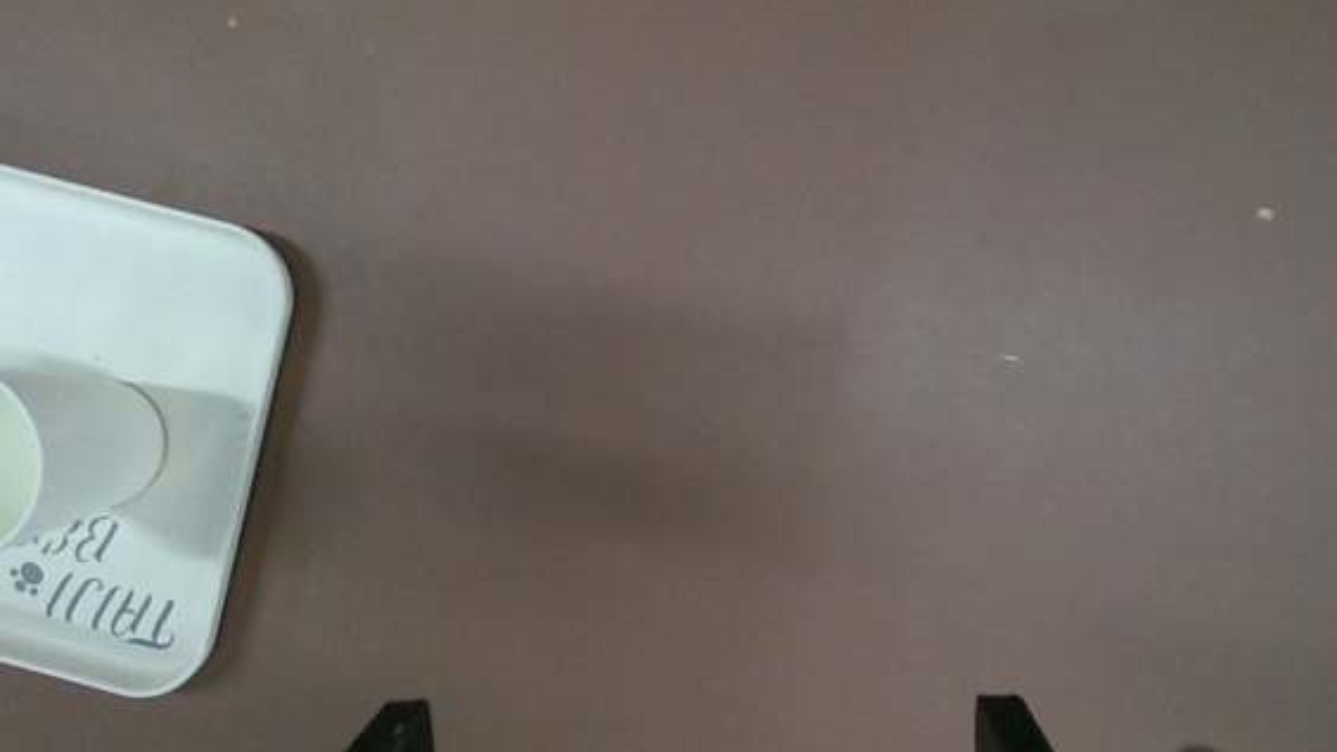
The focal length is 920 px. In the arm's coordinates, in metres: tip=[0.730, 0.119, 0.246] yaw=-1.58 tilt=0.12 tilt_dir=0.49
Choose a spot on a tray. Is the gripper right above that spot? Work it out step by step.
Tray: pixel (133, 290)
Where the gripper would land: (767, 503)
Error right in the picture: about -0.290 m
Error up in the picture: about 0.099 m
Picture right, in the arm's axes = (cos(yaw), sin(yaw)) = (cos(-1.58), sin(-1.58)) = (-0.009, -1.000)
Picture up, in the arm's axes = (-sin(yaw), cos(yaw)) = (1.000, -0.009)
Move = error right * picture right + error up * picture up = -0.290 * (-0.009, -1.000) + 0.099 * (1.000, -0.009) = (0.102, 0.289) m
Goal = tip + move = (0.730, 0.119) + (0.102, 0.289) = (0.832, 0.408) m
Distance to move = sqrt(0.102^2 + 0.289^2) = 0.306 m
Lined up (within 0.02 m)? 0.306 >= 0.02, so no
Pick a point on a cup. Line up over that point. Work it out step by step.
Cup: pixel (81, 437)
Where the gripper would land: (767, 503)
Error right in the picture: about -0.269 m
Error up in the picture: about 0.036 m
Picture right, in the arm's axes = (cos(yaw), sin(yaw)) = (cos(-1.58), sin(-1.58)) = (-0.009, -1.000)
Picture up, in the arm's axes = (-sin(yaw), cos(yaw)) = (1.000, -0.009)
Move = error right * picture right + error up * picture up = -0.269 * (-0.009, -1.000) + 0.036 * (1.000, -0.009) = (0.038, 0.269) m
Goal = tip + move = (0.730, 0.119) + (0.038, 0.269) = (0.768, 0.388) m
Distance to move = sqrt(0.038^2 + 0.269^2) = 0.272 m
Lined up already (within 0.02 m)? 0.272 >= 0.02, so no
